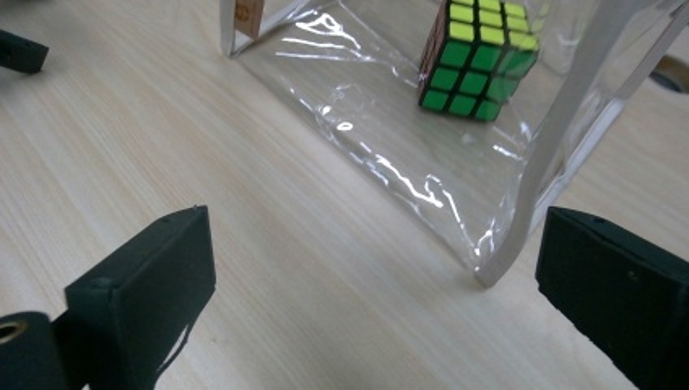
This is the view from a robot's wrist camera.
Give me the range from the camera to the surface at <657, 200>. Roughly 23.1 centimetres from the viewpoint.
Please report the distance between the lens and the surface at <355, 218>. About 21.1 centimetres from the camera.
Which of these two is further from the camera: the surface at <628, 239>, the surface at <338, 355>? Probably the surface at <338, 355>.
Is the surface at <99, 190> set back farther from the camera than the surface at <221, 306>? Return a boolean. True
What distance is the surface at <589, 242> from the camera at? Somewhere near 7.6 centimetres.
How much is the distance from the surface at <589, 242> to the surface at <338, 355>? Best guess: 13.1 centimetres.
